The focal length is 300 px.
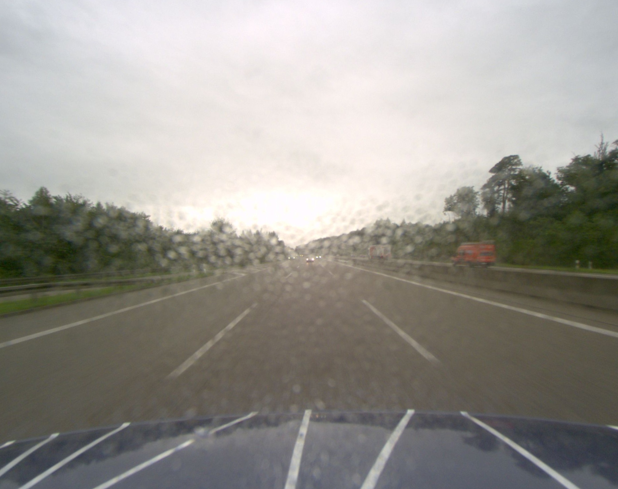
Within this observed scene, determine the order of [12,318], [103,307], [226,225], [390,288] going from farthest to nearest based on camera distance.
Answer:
[226,225] > [390,288] > [103,307] > [12,318]

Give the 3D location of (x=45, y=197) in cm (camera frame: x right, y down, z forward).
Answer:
(-3896, -680, 4525)

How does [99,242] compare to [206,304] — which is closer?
[206,304]

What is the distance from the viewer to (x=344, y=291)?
13.2 m

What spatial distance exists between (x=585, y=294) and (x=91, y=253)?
5112 cm

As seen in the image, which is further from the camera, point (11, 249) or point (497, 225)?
point (497, 225)

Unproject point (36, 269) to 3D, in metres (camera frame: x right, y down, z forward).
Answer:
(-30.79, 2.87, 34.14)

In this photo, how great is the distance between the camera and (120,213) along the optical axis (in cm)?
4741

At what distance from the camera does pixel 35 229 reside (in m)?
37.7

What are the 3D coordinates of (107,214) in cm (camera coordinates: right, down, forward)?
(-3106, -453, 4696)

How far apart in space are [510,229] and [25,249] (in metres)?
84.0

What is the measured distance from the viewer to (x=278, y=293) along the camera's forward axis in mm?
13220

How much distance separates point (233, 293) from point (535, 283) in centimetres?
1177

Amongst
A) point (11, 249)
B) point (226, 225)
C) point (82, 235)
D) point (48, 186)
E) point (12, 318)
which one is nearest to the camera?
point (12, 318)

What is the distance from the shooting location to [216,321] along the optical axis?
7889 millimetres

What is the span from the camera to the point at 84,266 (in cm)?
4356

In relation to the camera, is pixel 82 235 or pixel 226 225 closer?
pixel 82 235

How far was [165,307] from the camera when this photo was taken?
1042 cm

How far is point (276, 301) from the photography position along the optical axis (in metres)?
11.2

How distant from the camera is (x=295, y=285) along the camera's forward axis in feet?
56.6

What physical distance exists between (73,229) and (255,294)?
40709 mm

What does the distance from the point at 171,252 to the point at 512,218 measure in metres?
75.4

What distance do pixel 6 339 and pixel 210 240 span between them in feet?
173
